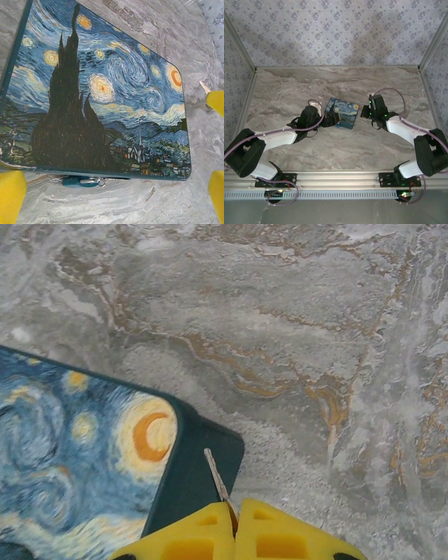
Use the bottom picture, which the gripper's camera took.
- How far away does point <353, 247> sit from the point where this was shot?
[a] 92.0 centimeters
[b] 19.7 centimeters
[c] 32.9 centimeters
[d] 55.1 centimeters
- [b]
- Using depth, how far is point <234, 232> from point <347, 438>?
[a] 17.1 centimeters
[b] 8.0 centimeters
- [a]
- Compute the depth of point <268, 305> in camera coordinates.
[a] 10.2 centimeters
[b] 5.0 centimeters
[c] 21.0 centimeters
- [c]
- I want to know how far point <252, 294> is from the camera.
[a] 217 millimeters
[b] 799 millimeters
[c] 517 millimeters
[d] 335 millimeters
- [a]
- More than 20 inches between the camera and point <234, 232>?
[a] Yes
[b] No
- [b]
